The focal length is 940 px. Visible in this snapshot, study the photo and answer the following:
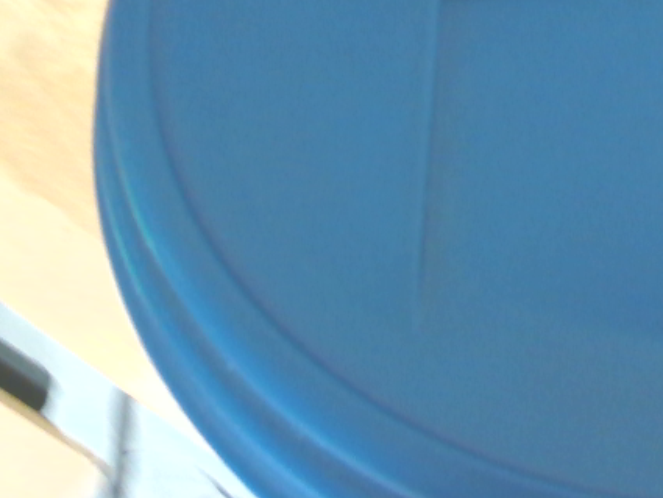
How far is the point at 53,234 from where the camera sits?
41.1 cm

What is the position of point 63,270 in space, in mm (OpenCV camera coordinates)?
(-118, 10, 419)

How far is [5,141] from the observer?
391mm

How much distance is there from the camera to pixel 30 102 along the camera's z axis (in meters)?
0.39

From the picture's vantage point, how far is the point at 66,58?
0.38 m

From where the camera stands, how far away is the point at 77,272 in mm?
420

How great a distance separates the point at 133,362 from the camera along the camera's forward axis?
17.27 inches

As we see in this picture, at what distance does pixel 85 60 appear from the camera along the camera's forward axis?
38.0cm

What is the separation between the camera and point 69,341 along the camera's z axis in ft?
1.42

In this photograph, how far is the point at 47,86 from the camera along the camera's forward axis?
383 mm
